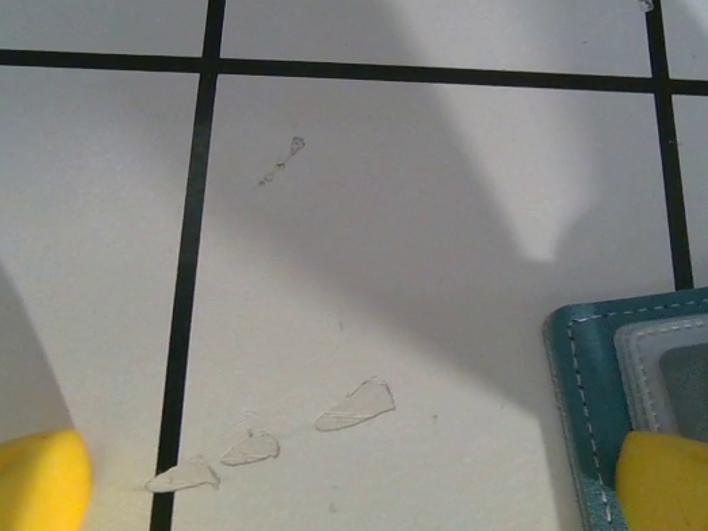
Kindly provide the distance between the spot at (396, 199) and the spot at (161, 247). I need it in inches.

I get 1.9 in.

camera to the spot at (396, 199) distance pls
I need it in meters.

0.110 m.

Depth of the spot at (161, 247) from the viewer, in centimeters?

The spot at (161, 247) sits about 10.6 cm away.

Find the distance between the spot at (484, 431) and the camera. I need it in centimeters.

10.0 cm, roughly.

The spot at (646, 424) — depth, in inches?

I'd estimate 3.7 in.

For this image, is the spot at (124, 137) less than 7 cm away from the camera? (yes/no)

no

